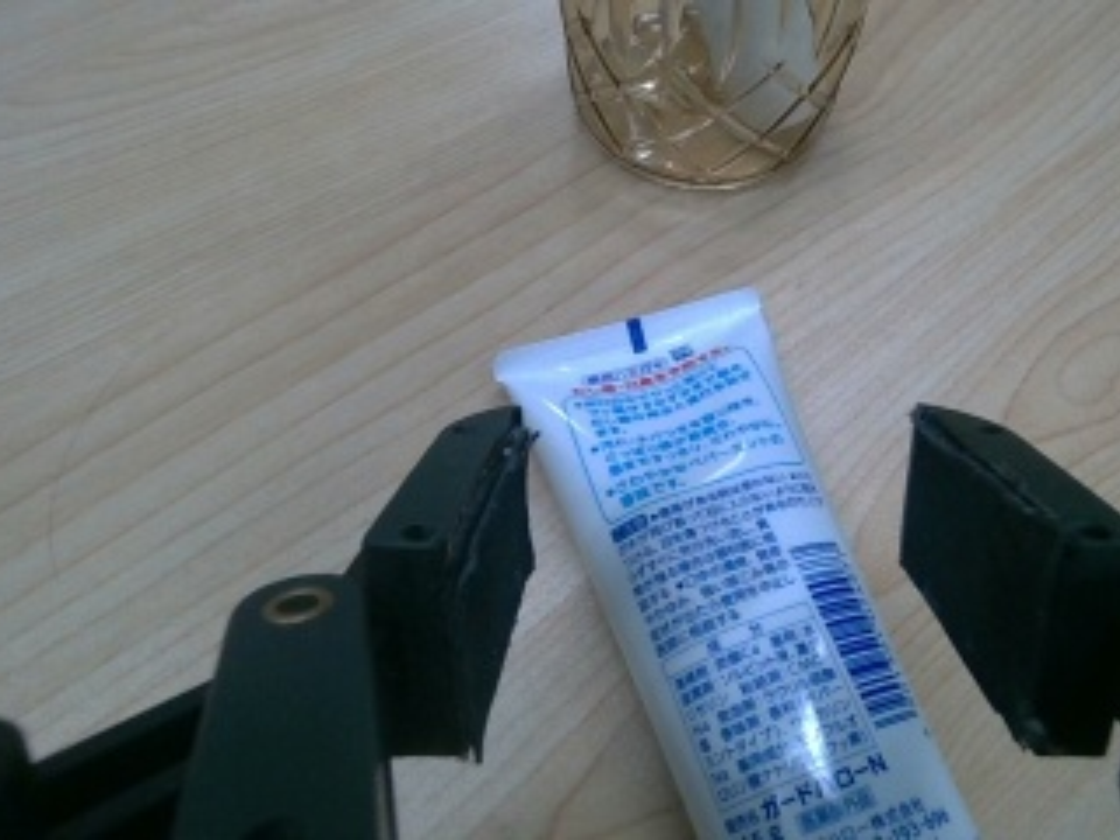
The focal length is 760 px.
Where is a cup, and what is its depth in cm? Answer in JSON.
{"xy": [708, 89], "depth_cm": 17.6}
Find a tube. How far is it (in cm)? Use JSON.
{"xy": [736, 561], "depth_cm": 13.1}
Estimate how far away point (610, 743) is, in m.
0.143
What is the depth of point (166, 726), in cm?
6.3
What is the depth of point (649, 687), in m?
0.128
